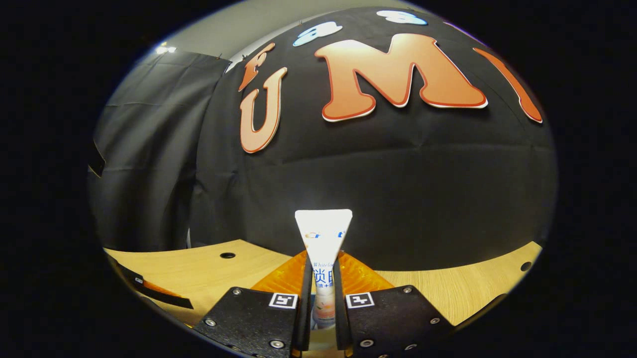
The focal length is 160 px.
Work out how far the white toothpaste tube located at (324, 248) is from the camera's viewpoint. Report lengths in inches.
4.9 inches.
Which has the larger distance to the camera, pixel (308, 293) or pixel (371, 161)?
Pixel (371, 161).
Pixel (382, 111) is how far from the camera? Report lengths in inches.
9.8 inches.
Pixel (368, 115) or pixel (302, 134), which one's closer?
Pixel (368, 115).
